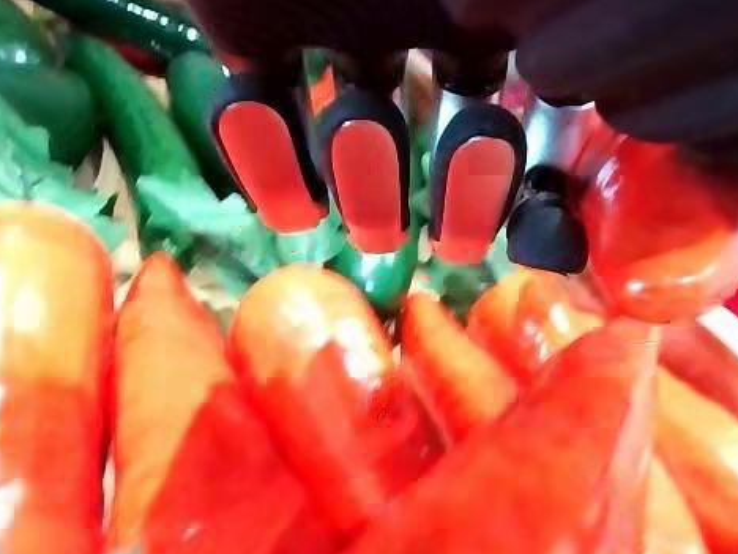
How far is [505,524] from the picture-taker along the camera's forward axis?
0.085 m

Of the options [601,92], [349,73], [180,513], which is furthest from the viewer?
[180,513]

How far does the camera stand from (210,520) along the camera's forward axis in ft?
0.420

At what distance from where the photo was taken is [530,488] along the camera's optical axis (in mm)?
90

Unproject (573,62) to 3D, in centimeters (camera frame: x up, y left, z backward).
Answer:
(2.7, -2.6, -6.0)

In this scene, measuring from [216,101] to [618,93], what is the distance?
68 millimetres

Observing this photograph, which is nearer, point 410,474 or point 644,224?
point 644,224

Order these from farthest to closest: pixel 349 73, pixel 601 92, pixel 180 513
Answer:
pixel 180 513, pixel 349 73, pixel 601 92

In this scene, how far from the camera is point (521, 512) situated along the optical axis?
0.086m

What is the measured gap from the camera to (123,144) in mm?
296

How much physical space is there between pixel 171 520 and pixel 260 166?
94 mm

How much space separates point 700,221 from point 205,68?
32.4 cm

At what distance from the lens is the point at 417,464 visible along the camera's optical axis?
14.0cm

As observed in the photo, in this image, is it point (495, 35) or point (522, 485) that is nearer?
point (495, 35)

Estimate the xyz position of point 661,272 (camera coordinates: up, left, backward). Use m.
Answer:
(0.001, -0.057, -0.087)

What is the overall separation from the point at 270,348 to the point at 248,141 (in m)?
0.082

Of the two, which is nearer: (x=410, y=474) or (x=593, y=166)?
(x=593, y=166)

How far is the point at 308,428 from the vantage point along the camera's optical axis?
0.483 ft

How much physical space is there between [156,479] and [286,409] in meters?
0.038

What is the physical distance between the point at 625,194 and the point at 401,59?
0.051 metres

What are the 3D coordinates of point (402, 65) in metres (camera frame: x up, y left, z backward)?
(0.038, -0.007, -0.091)

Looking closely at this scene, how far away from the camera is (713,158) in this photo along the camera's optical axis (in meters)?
0.083

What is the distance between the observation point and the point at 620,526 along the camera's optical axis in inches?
3.48
